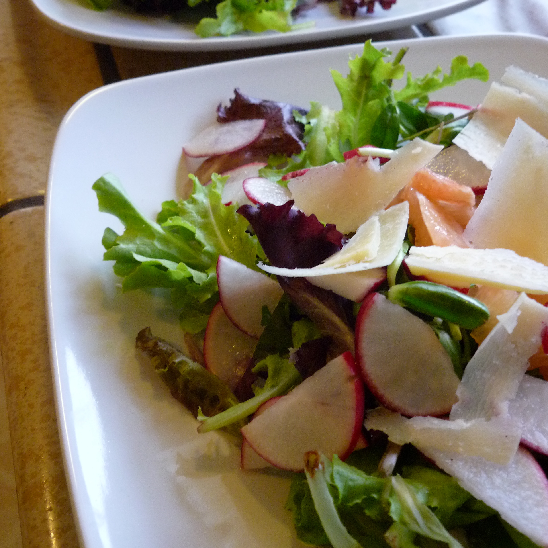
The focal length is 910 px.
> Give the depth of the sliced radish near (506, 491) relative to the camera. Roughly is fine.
That's 23 cm.
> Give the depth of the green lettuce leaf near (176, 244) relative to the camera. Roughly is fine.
That's 29 cm.
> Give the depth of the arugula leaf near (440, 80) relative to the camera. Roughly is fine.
That's 36 cm.
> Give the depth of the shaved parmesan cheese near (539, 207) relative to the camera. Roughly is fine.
That's 28 cm.
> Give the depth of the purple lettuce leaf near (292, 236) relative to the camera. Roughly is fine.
That's 27 cm.
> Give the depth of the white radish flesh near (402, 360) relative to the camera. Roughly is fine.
That's 25 cm.
